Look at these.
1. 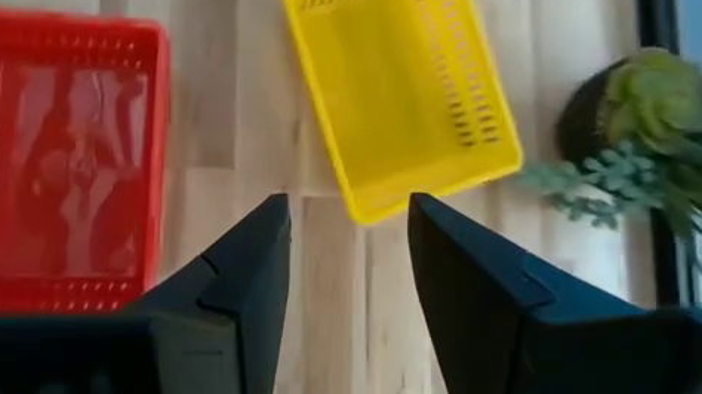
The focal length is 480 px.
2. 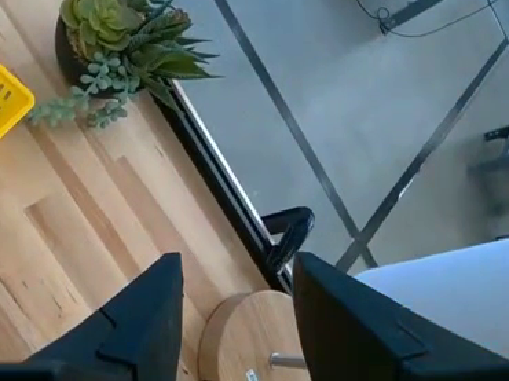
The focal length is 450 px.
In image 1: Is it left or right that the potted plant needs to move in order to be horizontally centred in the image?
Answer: left
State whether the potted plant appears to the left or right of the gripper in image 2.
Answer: left
